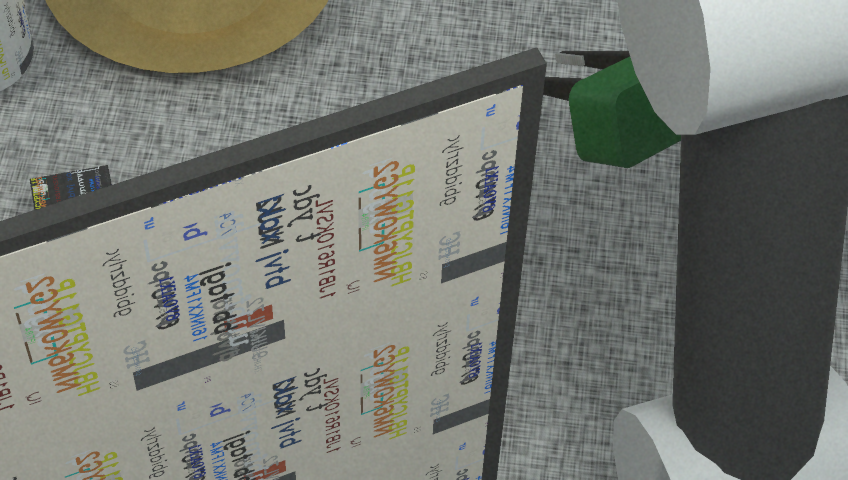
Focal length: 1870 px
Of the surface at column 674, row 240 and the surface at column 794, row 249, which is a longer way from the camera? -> I think the surface at column 674, row 240.
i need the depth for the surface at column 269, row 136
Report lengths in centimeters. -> The surface at column 269, row 136 sits about 64.3cm away.
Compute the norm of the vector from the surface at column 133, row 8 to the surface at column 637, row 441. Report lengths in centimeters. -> It's about 52.3cm.
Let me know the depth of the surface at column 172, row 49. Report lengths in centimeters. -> Depth: 122.6cm.
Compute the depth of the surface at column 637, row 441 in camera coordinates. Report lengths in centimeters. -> About 90.7cm from the camera.
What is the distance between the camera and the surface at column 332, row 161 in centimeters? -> 65.8cm or so.
